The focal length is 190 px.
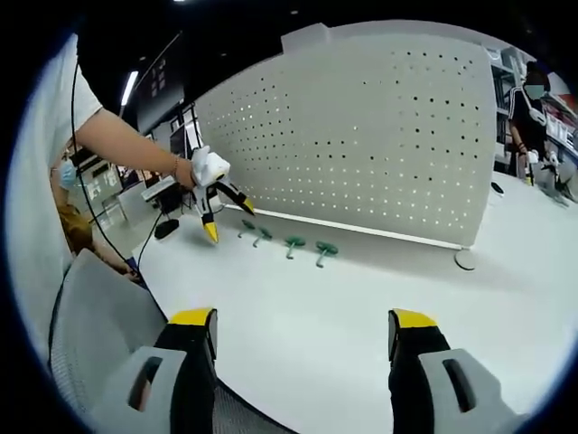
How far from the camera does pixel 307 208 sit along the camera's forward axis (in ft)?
1.401

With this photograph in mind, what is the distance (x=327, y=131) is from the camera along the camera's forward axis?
31.0cm

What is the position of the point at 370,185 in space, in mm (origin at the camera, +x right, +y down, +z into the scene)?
(127, -65, 320)

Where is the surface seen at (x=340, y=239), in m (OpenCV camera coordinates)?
(0.081, 0.033, 0.368)

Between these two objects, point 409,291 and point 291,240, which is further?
point 291,240

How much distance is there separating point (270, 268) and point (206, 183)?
224 millimetres

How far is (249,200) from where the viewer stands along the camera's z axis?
525mm

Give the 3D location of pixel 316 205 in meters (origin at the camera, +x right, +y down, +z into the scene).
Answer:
(0.037, -0.036, 0.409)

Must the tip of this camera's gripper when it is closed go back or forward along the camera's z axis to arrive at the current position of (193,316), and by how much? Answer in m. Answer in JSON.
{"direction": "back", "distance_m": 0.039}

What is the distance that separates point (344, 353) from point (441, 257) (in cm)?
23.8

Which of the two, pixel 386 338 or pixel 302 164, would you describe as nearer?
pixel 386 338

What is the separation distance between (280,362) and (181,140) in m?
0.973

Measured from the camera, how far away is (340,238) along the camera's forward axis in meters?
0.373

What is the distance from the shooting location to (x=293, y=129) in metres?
0.342

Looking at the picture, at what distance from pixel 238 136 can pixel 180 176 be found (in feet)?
0.571

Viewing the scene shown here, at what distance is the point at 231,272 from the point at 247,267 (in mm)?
31

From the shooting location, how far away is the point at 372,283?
0.261 metres

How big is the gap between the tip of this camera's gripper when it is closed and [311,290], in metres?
0.151

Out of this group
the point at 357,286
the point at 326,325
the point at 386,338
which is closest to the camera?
the point at 386,338

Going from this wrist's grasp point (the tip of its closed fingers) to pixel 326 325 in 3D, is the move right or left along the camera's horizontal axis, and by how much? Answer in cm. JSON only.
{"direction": "right", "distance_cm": 2.3}

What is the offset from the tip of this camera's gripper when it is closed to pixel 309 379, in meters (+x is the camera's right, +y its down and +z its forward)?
(-0.001, 0.115, 0.028)

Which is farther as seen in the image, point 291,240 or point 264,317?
point 291,240

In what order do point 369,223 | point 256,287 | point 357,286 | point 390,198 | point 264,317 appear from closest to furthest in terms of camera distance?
point 264,317, point 357,286, point 256,287, point 390,198, point 369,223

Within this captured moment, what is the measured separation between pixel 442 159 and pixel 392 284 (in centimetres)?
21.0

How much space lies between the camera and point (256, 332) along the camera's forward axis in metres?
0.218

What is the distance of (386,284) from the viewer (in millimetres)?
254

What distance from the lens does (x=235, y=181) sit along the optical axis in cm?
51.8
